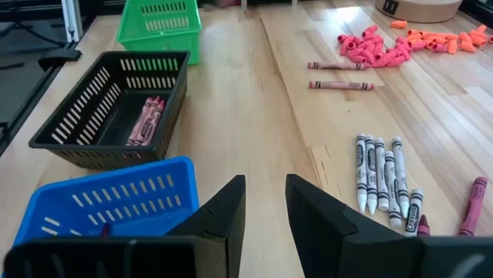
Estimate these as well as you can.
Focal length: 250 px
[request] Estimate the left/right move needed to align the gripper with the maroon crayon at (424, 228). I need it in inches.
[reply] 5.3 inches right to line up with the maroon crayon at (424, 228).
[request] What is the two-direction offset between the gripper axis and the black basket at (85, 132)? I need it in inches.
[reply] The sideways and vertical offset from the gripper's axis to the black basket at (85, 132) is 7.1 inches left and 1.2 inches down.
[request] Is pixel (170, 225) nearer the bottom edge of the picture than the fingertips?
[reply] Yes.
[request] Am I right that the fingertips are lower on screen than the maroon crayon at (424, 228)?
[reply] No.
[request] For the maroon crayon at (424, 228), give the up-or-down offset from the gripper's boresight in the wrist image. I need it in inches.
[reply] That's 3.2 inches down, gripper frame.
